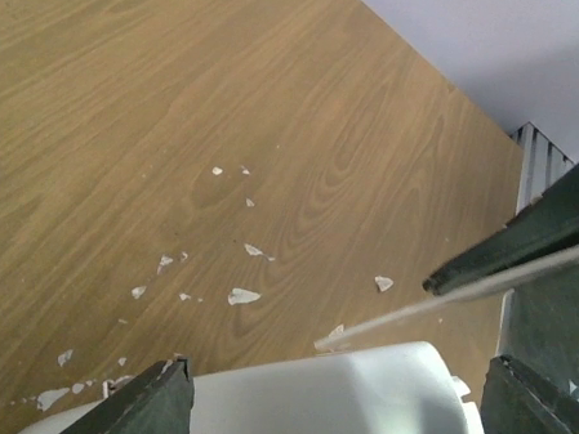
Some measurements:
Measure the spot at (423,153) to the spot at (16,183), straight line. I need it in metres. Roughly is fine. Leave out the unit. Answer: 0.36
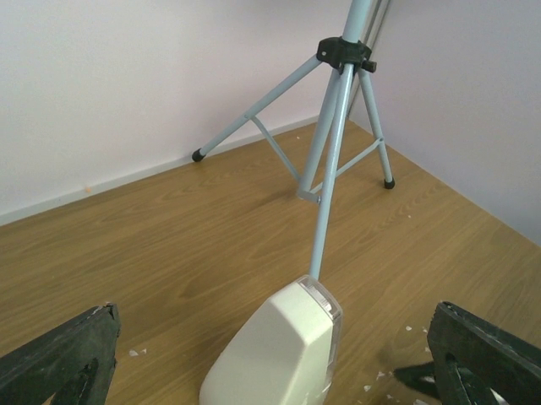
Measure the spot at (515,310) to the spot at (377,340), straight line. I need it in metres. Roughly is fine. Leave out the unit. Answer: 0.24
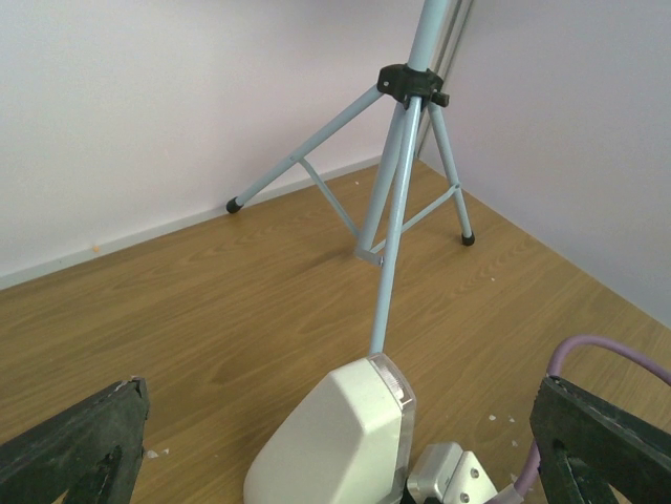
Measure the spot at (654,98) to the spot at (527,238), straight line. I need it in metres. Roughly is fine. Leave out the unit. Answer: 0.25
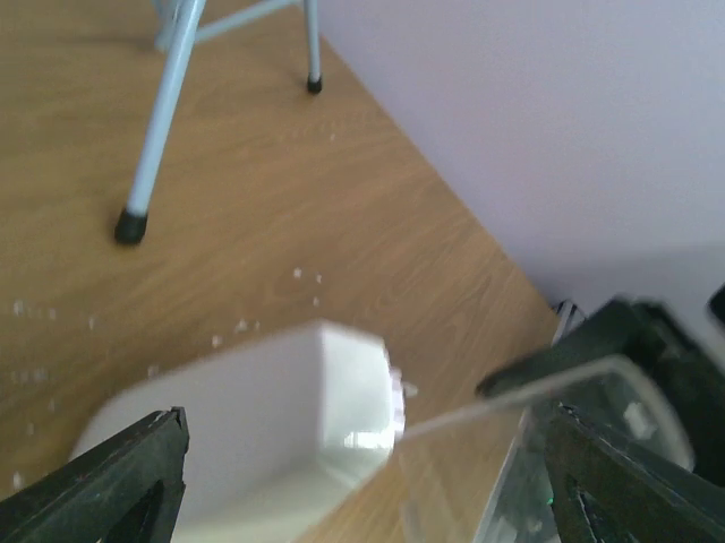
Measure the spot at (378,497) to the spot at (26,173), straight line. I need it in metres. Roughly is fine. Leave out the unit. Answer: 0.34
